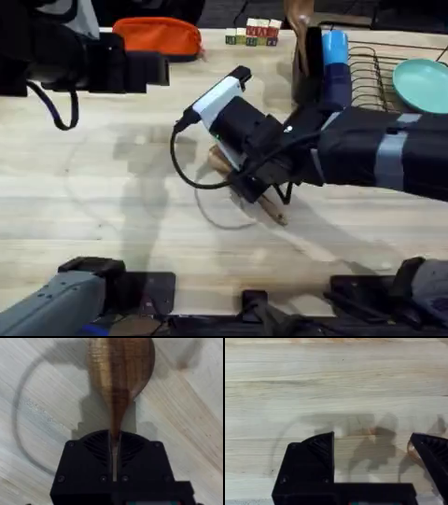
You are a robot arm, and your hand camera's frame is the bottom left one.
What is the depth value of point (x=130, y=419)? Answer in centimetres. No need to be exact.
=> Maybe 20 cm.
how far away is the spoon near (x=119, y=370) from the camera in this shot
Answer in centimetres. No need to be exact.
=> The camera is 18 cm from the spoon near (x=119, y=370).
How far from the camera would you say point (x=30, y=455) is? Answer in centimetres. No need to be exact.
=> Close to 21 cm.
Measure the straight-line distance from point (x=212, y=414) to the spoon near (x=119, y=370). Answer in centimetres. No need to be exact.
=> My estimate is 13 cm.
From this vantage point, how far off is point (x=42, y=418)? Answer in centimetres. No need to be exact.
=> Close to 19 cm.
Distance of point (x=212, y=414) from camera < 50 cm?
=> yes
